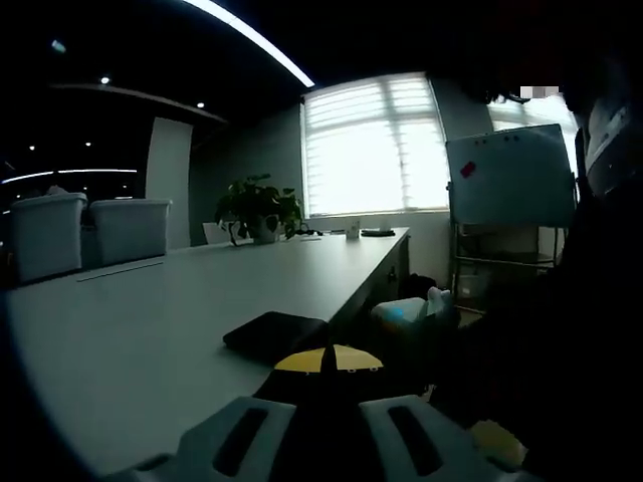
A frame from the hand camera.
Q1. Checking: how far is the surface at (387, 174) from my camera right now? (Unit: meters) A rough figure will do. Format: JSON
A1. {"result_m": 2.2}

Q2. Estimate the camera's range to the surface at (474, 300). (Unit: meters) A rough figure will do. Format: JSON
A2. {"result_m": 1.4}

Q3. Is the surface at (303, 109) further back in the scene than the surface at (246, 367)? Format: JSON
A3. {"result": true}

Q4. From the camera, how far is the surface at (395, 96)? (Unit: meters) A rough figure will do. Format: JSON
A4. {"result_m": 2.0}

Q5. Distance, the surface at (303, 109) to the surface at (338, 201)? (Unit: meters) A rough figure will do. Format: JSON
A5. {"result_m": 1.4}

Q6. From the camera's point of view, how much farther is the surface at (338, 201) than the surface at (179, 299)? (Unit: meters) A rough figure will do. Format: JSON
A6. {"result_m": 2.2}

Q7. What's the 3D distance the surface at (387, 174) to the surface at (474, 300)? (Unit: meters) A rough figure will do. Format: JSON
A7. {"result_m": 1.5}

